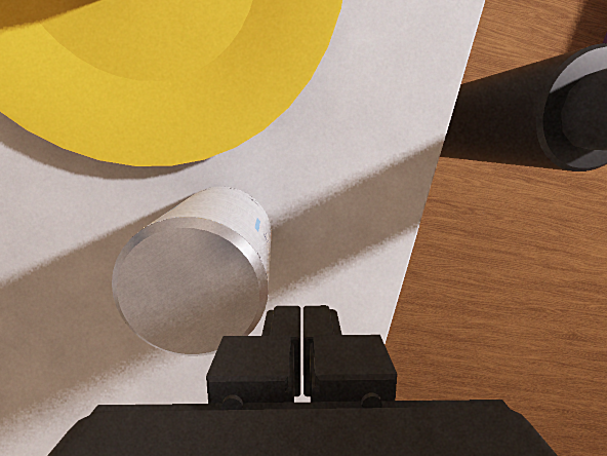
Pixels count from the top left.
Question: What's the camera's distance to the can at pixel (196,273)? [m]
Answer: 0.155

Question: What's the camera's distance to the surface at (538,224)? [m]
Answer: 1.300

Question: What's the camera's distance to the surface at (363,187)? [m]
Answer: 0.263

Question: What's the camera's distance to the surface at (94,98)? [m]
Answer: 0.223

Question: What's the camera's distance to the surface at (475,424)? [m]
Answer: 0.070

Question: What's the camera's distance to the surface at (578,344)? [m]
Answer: 1.469

